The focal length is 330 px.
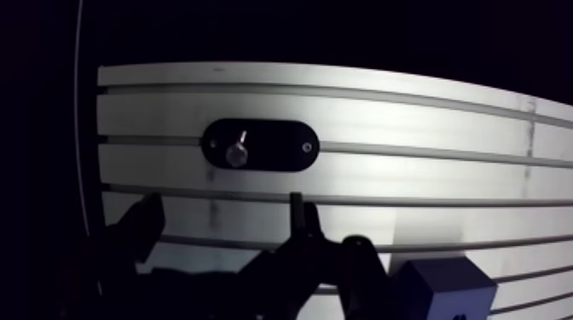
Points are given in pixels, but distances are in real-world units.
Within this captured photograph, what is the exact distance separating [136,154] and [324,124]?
18.2cm

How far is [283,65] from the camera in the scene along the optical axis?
11.09 inches

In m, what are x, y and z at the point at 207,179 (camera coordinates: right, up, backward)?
(-0.071, -0.010, -0.301)

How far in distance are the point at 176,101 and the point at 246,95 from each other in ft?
0.220

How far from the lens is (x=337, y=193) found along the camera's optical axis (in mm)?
301

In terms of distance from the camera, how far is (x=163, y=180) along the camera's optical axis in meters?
0.302

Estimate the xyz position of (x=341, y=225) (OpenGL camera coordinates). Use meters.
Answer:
(0.056, -0.054, -0.308)

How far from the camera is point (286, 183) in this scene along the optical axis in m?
0.300

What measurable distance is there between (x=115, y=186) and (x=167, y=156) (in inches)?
2.88

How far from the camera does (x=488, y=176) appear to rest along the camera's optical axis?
0.298 metres

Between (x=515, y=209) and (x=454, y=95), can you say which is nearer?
(x=454, y=95)

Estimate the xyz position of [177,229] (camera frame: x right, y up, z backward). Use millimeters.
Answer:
(-105, -60, -310)

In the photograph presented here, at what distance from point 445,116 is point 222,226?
0.243 meters

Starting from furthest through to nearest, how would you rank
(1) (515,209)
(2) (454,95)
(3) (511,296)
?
(3) (511,296) → (1) (515,209) → (2) (454,95)

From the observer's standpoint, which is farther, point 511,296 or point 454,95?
point 511,296

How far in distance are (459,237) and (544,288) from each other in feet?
0.655

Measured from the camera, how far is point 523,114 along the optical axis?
289 mm

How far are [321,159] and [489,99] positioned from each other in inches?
7.47

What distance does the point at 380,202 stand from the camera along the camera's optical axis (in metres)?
0.310

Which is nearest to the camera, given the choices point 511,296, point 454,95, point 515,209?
point 454,95

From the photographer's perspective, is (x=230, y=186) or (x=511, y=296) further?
(x=511, y=296)

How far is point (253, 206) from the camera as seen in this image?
0.305 metres

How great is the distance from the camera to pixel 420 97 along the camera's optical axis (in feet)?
0.954
